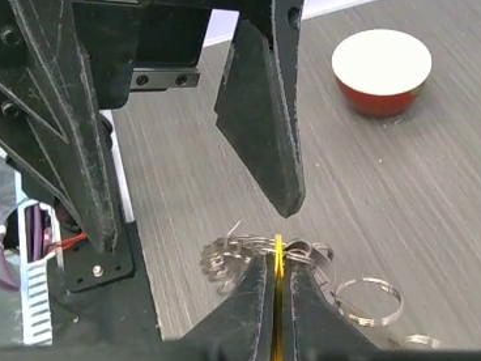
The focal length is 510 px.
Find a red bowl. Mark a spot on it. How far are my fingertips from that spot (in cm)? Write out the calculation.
Where the fingertips would meet: at (282, 269), depth: about 14.9 cm
Red bowl: at (382, 67), depth: about 62.2 cm
Forward = object depth - fingertip depth = 62.2 - 14.9 = 47.3 cm
Right of the fingertips: about 11.2 cm
Down from the fingertips: about -18.8 cm
Straight-line distance = sqrt(forward^2 + right^2 + down^2) = sqrt(47.3^2 + 11.2^2 + (-18.8)^2) = 52.1 cm
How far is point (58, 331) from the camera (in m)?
0.494
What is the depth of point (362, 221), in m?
0.547
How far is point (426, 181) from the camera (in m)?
0.573
